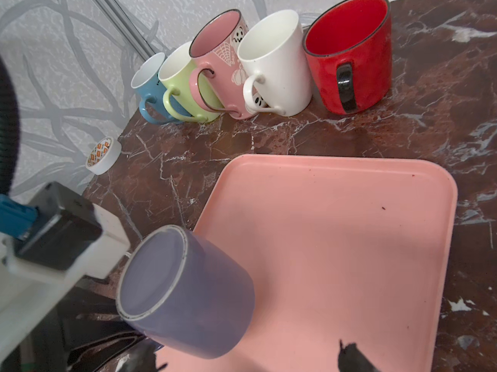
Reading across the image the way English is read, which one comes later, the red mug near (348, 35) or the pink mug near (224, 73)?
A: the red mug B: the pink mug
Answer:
A
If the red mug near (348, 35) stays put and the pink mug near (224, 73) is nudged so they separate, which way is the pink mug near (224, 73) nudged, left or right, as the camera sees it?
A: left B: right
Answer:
A
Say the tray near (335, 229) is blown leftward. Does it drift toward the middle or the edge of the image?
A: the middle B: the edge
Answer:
A
